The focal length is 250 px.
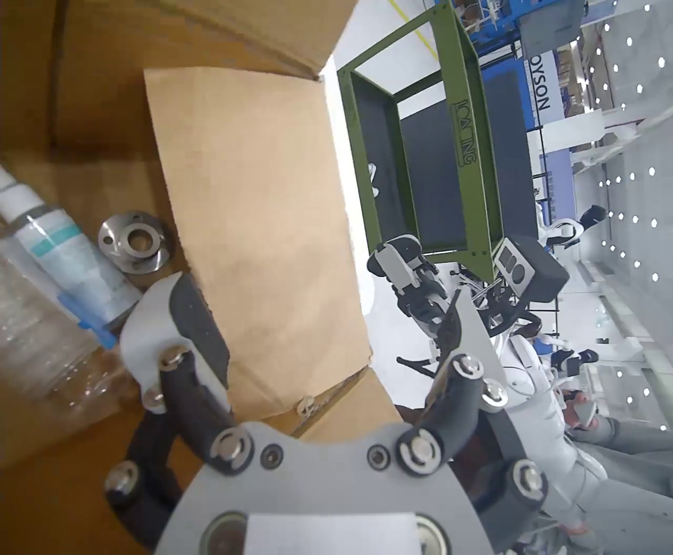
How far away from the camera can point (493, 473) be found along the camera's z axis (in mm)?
64

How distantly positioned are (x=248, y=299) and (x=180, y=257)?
135 millimetres

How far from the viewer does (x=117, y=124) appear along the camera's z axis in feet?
0.600

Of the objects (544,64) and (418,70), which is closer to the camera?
(418,70)

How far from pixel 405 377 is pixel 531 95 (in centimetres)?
430.5

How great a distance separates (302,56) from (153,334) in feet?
0.660

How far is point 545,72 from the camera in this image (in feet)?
10.257

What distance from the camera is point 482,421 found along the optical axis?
0.076 m

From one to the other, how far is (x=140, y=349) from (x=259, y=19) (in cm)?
18.5

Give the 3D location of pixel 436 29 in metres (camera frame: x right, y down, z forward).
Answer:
(0.281, -0.649, 0.599)

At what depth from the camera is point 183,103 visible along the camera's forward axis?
0.468 feet

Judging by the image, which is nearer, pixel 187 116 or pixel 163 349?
pixel 163 349

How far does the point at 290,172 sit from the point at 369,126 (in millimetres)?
918

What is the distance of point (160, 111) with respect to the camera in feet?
0.447

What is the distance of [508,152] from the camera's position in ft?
3.528

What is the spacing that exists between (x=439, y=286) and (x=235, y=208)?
212mm

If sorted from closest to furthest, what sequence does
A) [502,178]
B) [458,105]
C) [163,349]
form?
1. [163,349]
2. [458,105]
3. [502,178]

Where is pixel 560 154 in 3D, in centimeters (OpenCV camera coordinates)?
(340.8, -183.4, 341.8)

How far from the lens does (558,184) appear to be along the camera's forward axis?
3.446 m

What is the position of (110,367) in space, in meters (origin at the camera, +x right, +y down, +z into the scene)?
(-0.184, 0.074, 0.202)

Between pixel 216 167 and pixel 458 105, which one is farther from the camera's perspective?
pixel 458 105

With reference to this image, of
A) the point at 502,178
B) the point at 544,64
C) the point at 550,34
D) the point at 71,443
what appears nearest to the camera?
the point at 71,443

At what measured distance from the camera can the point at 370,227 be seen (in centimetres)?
86.2
